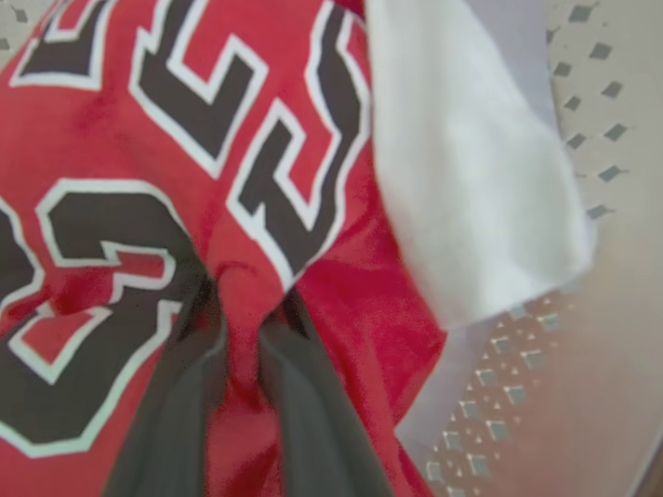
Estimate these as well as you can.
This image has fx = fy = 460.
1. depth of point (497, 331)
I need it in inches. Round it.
About 7 inches.
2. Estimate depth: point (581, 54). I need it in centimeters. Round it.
About 16 centimeters.
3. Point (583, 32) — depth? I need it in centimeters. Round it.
About 15 centimeters.
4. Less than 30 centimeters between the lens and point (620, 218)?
Yes.
